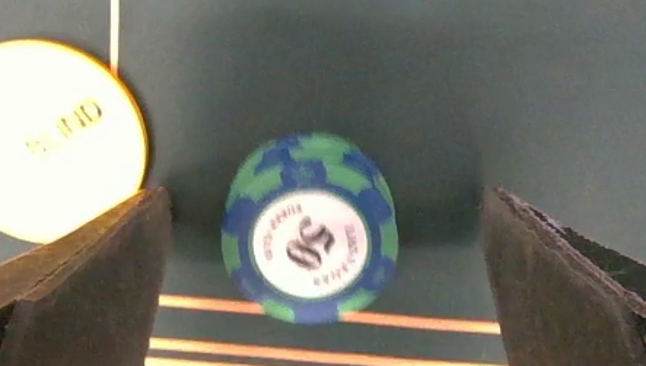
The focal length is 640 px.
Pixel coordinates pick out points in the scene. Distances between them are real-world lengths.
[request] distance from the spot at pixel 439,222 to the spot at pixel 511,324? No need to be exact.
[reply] Around 3cm, point to point.
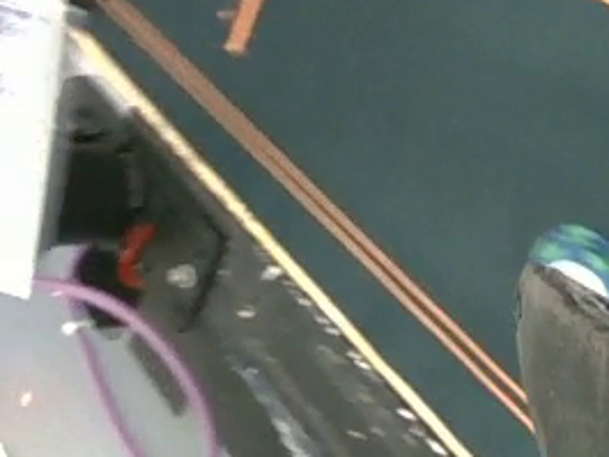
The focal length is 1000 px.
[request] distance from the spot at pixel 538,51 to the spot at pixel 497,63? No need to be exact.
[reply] Around 2cm, point to point.
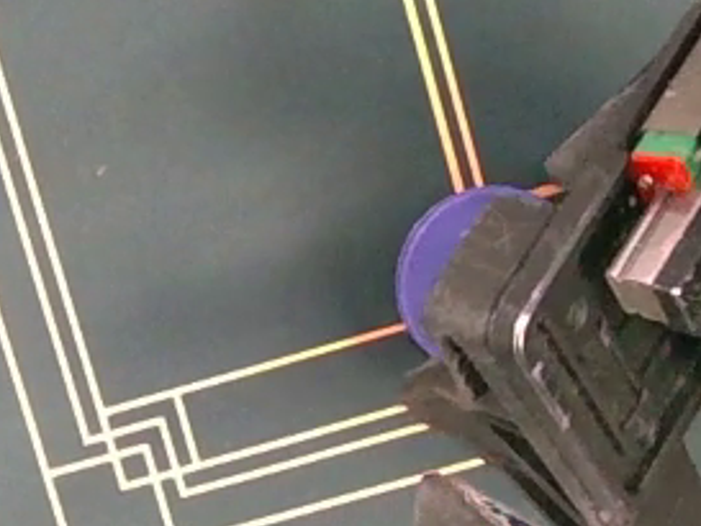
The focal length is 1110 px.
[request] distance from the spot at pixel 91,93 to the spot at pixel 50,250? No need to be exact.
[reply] Around 4cm, point to point.
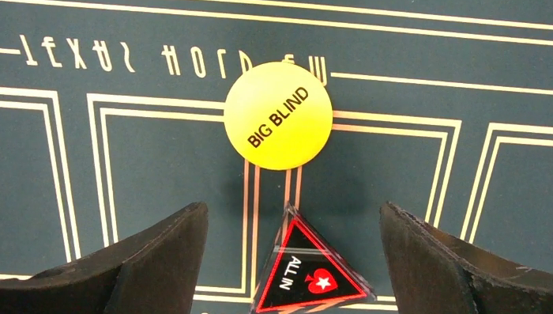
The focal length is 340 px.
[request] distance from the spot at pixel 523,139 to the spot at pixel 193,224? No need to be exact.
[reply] Around 15cm, point to point.
